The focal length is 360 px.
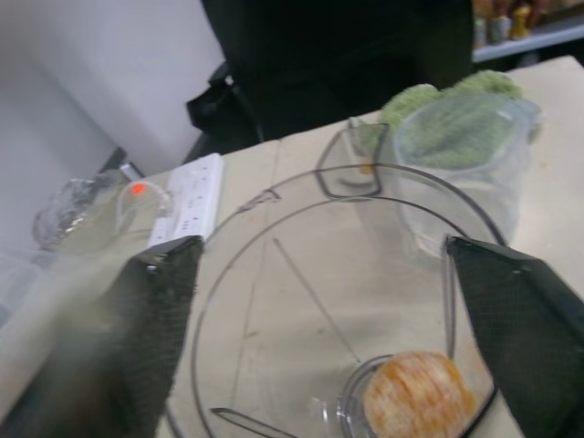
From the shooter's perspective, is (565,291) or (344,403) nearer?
(565,291)

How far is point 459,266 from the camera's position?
96mm

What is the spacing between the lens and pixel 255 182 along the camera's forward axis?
48.8 centimetres

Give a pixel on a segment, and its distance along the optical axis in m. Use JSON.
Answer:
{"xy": [419, 395], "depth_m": 0.198}

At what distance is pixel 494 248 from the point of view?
0.273 feet

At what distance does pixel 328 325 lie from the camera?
0.995 ft

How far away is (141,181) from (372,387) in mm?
512

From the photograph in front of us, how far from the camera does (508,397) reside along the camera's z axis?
2.89 inches

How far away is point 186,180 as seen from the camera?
525 mm

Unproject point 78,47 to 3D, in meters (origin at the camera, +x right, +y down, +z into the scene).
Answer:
(-0.478, -0.392, 0.807)

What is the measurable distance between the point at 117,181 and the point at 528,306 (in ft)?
1.99

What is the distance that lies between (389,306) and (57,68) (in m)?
0.89

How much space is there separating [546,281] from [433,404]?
0.16 meters

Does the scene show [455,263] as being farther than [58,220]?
No

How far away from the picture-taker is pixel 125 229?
1.661 ft

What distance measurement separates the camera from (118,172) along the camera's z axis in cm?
58.2

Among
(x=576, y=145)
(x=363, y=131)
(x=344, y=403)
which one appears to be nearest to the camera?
(x=344, y=403)

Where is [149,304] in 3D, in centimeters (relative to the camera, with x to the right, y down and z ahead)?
(-2.6, 1.6, 6.7)
